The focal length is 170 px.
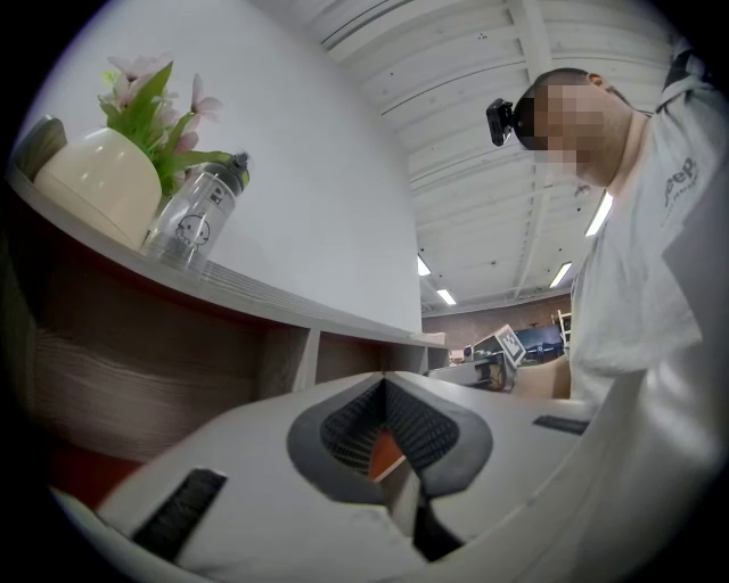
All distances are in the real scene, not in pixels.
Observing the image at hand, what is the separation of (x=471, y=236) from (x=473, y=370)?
8.627 ft

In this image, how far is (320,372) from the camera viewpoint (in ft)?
0.941

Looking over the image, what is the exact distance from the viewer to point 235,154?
141mm

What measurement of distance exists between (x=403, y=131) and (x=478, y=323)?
15.436 ft

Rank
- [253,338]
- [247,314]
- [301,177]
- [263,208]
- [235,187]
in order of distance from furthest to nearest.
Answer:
[301,177]
[263,208]
[253,338]
[235,187]
[247,314]

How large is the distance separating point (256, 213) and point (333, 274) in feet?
0.627

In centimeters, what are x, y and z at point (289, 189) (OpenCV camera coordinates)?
(-16.5, -20.0, 29.9)

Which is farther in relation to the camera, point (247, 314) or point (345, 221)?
point (345, 221)

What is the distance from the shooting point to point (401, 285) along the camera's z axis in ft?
2.132

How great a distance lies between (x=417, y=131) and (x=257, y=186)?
1524mm

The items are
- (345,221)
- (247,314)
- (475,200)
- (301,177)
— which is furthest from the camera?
(475,200)

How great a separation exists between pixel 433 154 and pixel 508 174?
0.853 meters

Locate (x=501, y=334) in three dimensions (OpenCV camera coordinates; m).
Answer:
(0.228, 0.080, 0.254)

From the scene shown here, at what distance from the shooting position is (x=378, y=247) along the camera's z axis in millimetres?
558

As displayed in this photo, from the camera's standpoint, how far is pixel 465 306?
4.434 meters

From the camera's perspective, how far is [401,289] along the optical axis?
0.643 m

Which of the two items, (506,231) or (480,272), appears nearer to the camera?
(506,231)

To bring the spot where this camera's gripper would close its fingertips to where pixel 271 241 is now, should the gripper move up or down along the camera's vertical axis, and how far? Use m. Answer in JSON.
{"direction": "up", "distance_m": 0.131}

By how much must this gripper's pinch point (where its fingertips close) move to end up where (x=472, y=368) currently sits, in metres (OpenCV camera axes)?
(0.143, 0.067, 0.112)

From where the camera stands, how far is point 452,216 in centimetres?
199.4

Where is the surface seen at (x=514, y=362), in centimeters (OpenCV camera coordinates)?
(23.7, 12.4, 22.3)

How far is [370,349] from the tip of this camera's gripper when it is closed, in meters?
0.321

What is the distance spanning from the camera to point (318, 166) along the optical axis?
14.77 inches

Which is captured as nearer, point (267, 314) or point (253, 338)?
point (267, 314)

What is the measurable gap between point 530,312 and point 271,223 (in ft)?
18.406

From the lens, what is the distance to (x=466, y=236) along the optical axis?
90.75 inches

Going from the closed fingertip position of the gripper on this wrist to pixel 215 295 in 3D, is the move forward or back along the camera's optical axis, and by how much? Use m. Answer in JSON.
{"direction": "back", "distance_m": 0.021}
